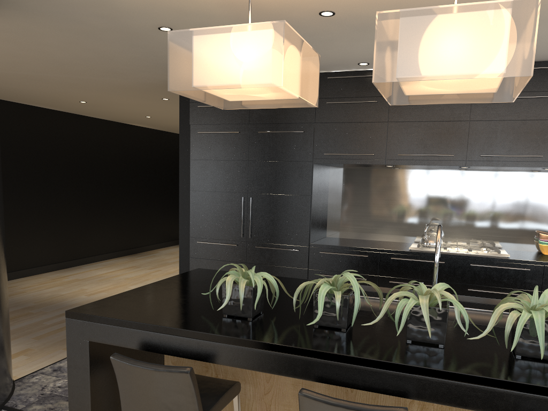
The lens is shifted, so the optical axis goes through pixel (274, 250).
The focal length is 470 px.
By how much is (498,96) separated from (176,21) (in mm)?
2225

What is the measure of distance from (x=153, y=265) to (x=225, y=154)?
446 centimetres

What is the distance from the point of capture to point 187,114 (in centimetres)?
522

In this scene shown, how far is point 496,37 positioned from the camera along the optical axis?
163 cm

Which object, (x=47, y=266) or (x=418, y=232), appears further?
(x=47, y=266)

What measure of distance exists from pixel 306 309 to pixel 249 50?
1.17m

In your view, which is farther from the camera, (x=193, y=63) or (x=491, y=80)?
(x=193, y=63)

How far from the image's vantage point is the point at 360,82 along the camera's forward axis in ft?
14.8

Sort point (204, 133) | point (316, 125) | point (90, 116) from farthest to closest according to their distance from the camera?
point (90, 116)
point (204, 133)
point (316, 125)

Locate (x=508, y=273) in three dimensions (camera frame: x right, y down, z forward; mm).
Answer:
(2116, 203, 4270)

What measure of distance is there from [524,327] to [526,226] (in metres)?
3.59

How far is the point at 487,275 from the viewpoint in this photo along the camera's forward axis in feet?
14.2

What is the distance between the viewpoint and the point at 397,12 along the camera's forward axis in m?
1.73

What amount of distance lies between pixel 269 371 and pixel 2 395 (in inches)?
83.1

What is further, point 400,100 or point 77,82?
point 77,82

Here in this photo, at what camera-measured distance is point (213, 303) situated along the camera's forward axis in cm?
229

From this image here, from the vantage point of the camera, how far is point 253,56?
6.37ft

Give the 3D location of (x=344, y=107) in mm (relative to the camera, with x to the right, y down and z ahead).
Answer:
(685, -1396, 4596)

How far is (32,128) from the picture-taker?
756cm

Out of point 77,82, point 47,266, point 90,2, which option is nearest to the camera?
point 90,2

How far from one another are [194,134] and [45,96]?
2.84m

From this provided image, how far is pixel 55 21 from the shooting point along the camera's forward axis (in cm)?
335

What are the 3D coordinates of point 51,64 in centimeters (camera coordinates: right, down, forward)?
(-221, -185, 468)
